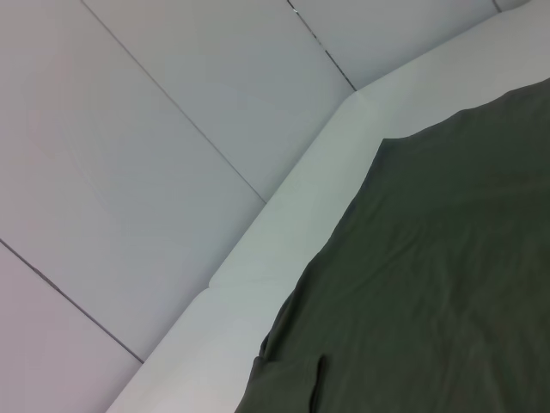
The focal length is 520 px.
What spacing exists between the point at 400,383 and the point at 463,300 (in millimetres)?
86

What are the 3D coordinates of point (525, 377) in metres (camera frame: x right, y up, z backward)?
(0.157, -0.108, -0.336)

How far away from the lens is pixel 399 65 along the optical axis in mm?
1081

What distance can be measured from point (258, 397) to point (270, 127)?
25.76 inches

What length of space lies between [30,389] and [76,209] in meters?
0.275

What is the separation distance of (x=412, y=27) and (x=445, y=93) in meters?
0.259

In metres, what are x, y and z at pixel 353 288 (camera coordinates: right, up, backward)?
(0.080, -0.086, -0.562)

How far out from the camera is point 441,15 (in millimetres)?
954

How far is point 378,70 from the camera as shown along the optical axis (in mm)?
1118

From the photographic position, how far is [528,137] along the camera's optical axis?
54.9cm

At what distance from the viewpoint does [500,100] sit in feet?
2.128

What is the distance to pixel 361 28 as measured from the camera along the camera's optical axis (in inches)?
41.94

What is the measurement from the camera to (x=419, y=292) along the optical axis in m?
0.478

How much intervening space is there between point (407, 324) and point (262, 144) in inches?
26.01

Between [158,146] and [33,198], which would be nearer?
[33,198]

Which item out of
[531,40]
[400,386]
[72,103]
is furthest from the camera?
[72,103]

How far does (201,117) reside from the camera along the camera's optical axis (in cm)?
98.2

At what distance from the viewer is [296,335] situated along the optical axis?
0.570 m

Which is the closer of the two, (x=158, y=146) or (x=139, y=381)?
(x=139, y=381)

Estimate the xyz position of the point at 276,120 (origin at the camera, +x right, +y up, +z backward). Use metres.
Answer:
(-0.007, 0.182, -1.081)

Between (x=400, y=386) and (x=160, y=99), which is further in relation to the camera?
(x=160, y=99)

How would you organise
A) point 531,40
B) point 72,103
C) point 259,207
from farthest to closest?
point 259,207
point 72,103
point 531,40

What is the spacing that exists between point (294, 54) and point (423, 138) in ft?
1.608
